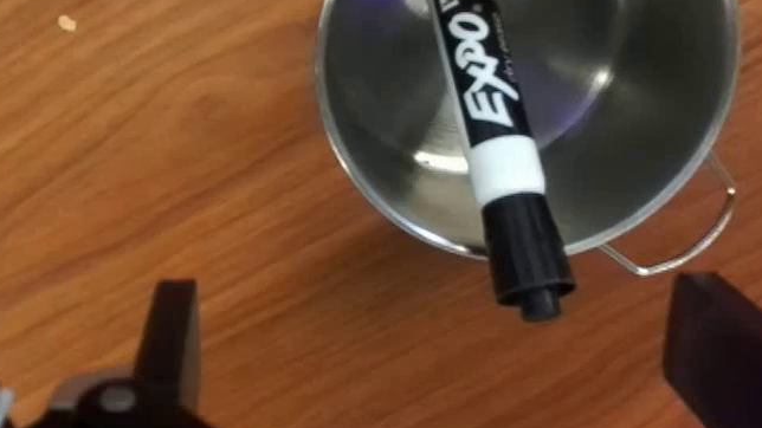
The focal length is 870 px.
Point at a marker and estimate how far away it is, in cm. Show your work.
Location: (525, 246)
Edges: (459, 110), (520, 93)
Size in the image = √((520 - 459)² + (110 - 93)²) = 63 px
Physical size ≈ 1.4 cm
Distance from the camera = focal length · physical size / size in the image = 870 · 1.4 / 63 = 19.3 cm
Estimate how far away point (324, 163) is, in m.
0.285
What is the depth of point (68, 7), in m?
0.272
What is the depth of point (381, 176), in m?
0.239
